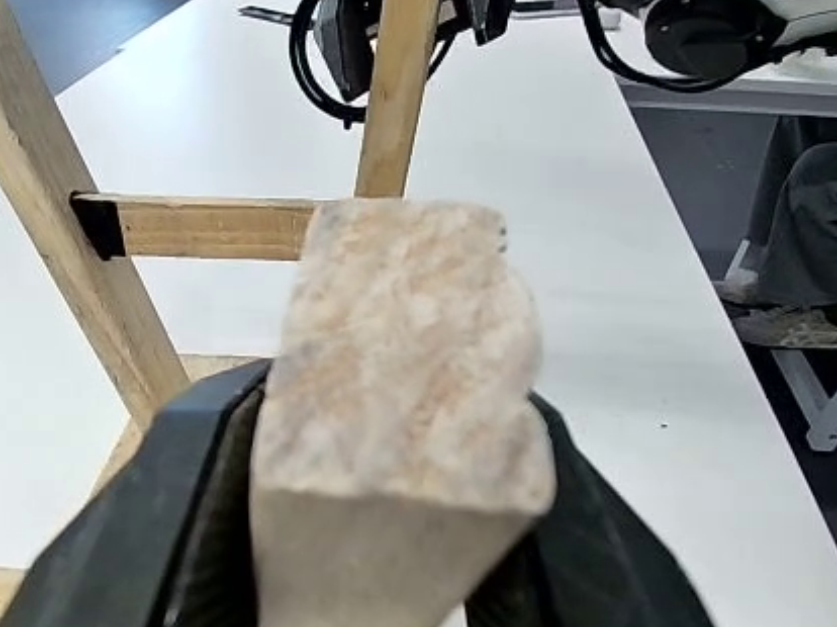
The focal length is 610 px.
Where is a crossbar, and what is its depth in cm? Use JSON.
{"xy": [219, 229], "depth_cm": 19.9}
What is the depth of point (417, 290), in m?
0.070
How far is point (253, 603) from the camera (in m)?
0.074
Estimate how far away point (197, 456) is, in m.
0.066
